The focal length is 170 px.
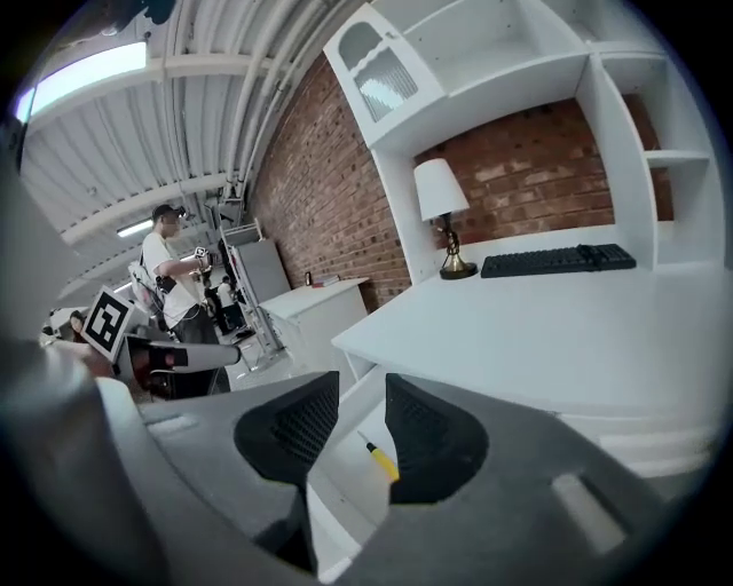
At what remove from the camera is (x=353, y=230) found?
1.146 meters

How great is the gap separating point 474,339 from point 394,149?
676 mm

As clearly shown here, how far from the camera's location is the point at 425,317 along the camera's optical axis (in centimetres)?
35.2

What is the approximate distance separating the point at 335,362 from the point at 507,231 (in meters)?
1.108

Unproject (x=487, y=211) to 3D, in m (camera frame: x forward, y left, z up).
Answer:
(0.567, -0.496, 0.317)

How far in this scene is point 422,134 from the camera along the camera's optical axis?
0.459 metres

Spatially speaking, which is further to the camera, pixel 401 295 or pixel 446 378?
pixel 401 295

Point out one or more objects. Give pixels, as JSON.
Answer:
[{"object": "screwdriver", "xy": [381, 460]}]

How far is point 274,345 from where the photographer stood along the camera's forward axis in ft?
6.989

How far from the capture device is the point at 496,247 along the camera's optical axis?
1.727 ft

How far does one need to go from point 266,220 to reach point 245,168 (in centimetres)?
78.7

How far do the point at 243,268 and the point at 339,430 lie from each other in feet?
7.322

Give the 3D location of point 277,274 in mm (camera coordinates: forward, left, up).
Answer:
(2208, 1150, 226)

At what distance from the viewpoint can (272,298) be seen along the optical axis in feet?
7.072

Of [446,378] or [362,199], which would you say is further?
[362,199]

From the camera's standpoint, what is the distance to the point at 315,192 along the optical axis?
1.271 m

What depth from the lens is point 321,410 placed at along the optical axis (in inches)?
3.14

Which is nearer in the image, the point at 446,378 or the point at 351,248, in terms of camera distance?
the point at 446,378
